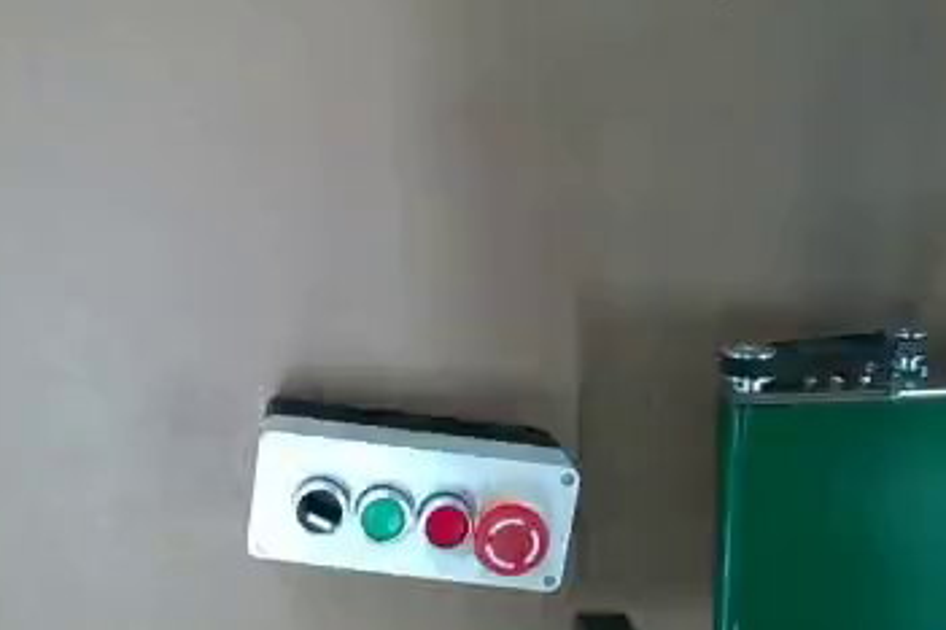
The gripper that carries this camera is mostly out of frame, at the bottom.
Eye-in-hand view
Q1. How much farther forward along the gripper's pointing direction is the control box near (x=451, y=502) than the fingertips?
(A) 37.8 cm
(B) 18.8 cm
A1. A

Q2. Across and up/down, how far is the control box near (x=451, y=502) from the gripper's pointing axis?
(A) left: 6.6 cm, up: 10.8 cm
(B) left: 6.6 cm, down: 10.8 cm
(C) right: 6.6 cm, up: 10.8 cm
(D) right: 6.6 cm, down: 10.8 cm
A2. D

